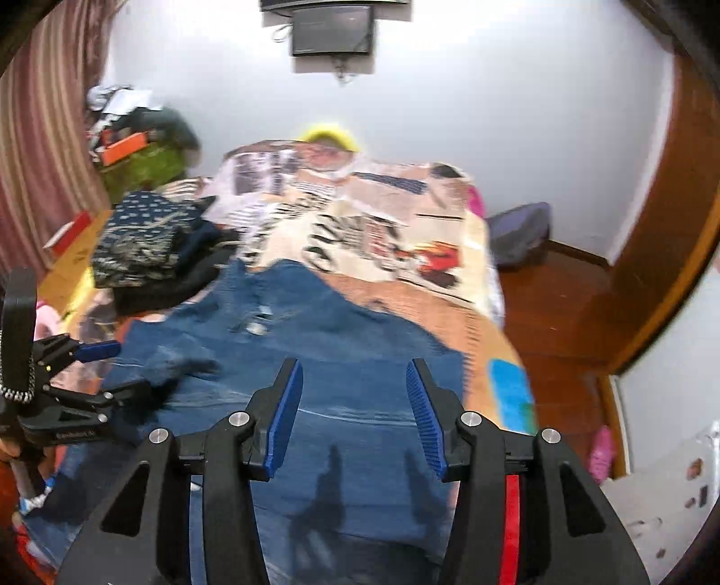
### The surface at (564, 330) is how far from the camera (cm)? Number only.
103.9

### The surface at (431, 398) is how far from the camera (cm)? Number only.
8.4

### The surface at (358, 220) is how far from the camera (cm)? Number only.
59.8

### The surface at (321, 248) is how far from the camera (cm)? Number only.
42.9

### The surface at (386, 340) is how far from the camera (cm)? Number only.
29.7

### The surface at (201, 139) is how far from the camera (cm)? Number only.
136.3

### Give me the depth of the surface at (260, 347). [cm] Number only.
29.7

